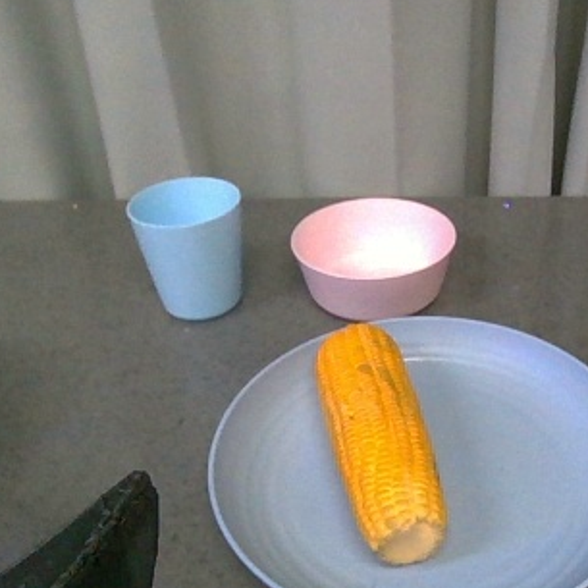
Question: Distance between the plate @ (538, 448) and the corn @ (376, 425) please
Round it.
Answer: 10 cm

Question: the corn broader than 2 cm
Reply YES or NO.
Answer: YES

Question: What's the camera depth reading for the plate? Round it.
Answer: 42 cm

